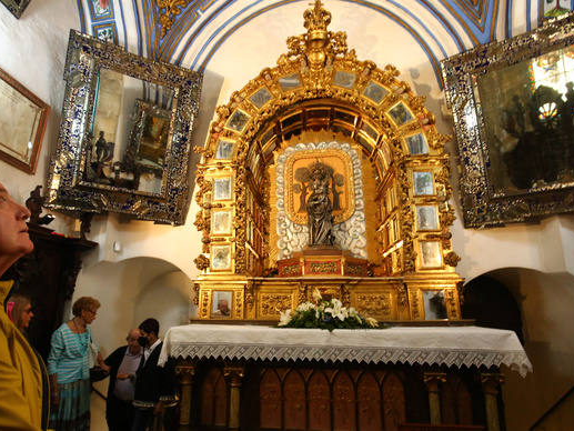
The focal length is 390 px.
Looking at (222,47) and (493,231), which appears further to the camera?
(222,47)

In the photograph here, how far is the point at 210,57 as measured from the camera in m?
8.21

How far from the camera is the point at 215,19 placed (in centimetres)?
822

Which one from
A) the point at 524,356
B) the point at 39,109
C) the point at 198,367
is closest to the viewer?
the point at 524,356

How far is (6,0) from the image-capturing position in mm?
5472

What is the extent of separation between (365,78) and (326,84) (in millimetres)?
712

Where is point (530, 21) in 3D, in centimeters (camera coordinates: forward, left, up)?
(698, -428, 342)

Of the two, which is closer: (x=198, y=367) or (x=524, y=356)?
(x=524, y=356)

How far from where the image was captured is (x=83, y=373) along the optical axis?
444 centimetres

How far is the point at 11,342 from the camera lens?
3.79ft

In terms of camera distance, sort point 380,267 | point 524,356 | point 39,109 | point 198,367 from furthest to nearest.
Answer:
point 380,267 > point 39,109 > point 198,367 > point 524,356

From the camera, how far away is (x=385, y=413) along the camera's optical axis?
14.2 feet

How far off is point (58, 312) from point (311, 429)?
431 centimetres

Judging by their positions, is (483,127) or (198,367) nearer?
(198,367)

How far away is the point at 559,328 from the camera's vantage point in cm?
649

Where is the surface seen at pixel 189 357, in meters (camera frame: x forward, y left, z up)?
(4.39, 1.12, -1.62)

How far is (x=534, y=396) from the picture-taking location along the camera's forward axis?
262 inches

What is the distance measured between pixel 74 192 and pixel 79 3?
361 cm

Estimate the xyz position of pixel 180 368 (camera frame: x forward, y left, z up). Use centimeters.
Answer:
(436, 122, -174)

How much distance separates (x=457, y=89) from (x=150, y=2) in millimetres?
6218

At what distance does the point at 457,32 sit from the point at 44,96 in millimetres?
7610

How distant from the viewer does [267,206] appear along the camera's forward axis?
7947mm

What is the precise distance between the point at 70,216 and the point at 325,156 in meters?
4.95
